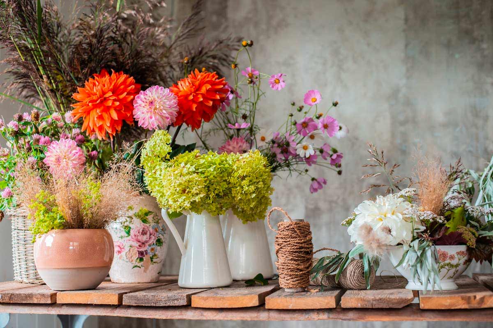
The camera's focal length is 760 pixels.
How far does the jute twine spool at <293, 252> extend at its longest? 0.17 m.
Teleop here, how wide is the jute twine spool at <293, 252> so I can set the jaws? 0.08 m.
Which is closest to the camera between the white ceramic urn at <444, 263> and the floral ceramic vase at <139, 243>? The white ceramic urn.
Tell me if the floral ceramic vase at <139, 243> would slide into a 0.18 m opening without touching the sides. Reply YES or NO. YES.
